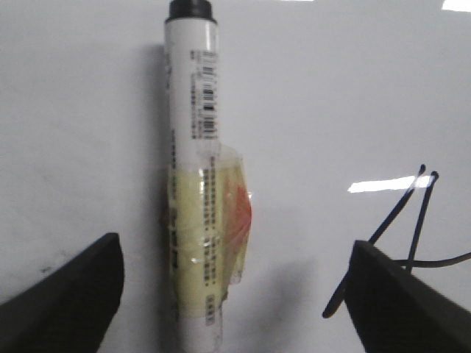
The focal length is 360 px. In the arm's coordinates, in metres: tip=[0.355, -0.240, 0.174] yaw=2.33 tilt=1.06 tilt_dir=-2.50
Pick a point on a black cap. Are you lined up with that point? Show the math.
Black cap: at (177, 12)
Going straight down, the gripper lands at: (234, 265)
Gap right in the image ≈ -0.031 m
Gap up in the image ≈ 0.044 m
Image right, in the arm's axes = (cos(yaw), sin(yaw)) = (cos(2.33), sin(2.33)) = (-0.688, 0.725)
Image up, in the arm's axes = (-sin(yaw), cos(yaw)) = (-0.725, -0.688)
Move = gap right × image right + gap up × image up = -0.031 × (-0.688, 0.725) + 0.044 × (-0.725, -0.688) = (-0.011, -0.053) m
Goal = tip + move = (0.355, -0.240) + (-0.011, -0.053) = (0.344, -0.293) m
Length of the move = √((-0.011)² + (-0.053)²) = 0.054 m
Lined up (within 0.02 m)? 0.054 ≥ 0.02, so no
